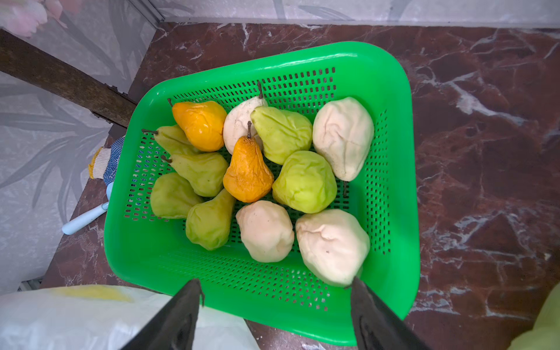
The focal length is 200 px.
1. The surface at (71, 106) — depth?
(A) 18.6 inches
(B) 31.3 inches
(A)
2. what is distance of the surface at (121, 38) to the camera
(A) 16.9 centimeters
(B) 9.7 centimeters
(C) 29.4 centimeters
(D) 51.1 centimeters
(D)
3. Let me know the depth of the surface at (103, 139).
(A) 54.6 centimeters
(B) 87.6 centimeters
(A)
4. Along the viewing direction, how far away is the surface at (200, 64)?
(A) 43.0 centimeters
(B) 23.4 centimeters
(A)
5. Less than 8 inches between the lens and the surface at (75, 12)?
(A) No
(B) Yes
(A)
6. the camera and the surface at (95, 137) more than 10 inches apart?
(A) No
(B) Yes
(B)
